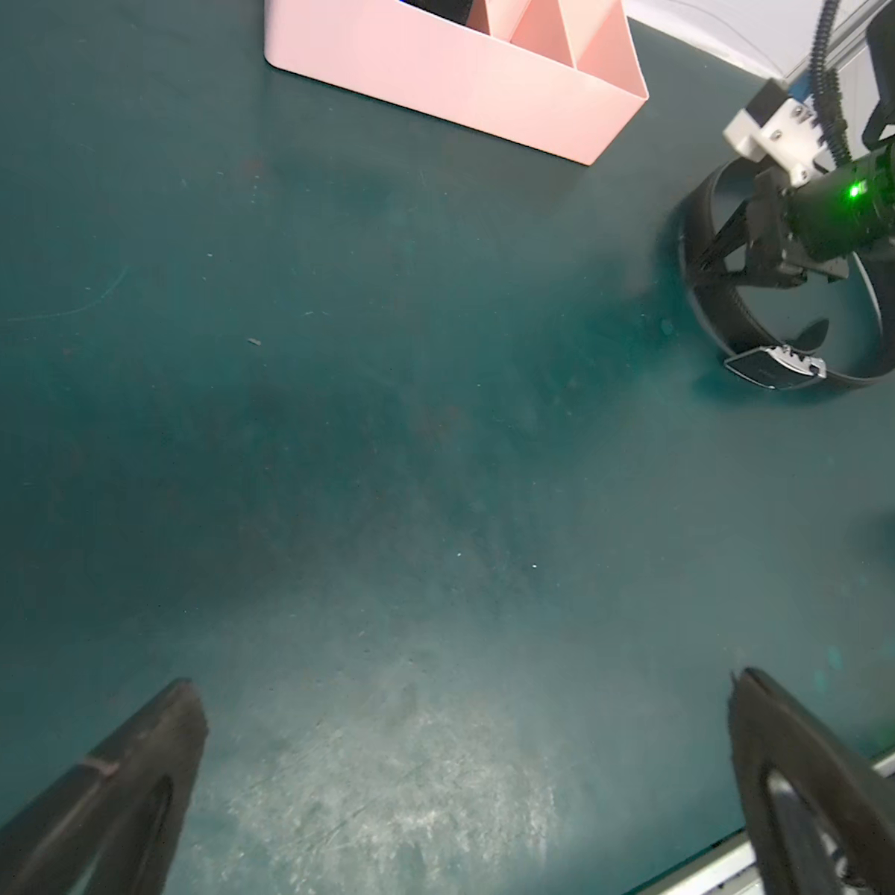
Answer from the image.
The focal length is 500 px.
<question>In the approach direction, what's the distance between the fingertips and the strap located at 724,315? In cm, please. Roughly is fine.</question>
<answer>37 centimetres from the fingertips.</answer>
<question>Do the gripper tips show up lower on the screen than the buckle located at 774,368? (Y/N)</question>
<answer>Y.</answer>
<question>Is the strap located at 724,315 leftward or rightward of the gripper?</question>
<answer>I'm going with right.</answer>
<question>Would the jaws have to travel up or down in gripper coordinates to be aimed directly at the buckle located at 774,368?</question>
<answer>You'd move down.</answer>
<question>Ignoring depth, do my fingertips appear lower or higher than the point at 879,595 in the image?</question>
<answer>In the image, the fingertips appear lower than the point at 879,595.</answer>
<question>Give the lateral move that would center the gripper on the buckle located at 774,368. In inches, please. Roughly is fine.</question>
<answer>I'd say 11 inches right.</answer>
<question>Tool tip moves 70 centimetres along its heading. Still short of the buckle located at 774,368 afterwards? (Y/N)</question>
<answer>N</answer>
